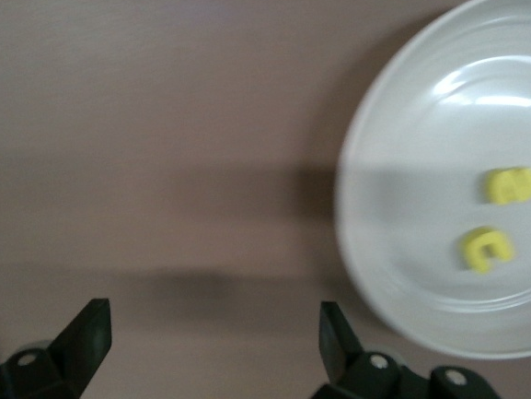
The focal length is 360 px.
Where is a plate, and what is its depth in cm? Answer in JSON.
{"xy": [440, 136], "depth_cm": 19.5}
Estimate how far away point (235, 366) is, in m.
0.227
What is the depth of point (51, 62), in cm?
18.9
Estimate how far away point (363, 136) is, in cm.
18.2
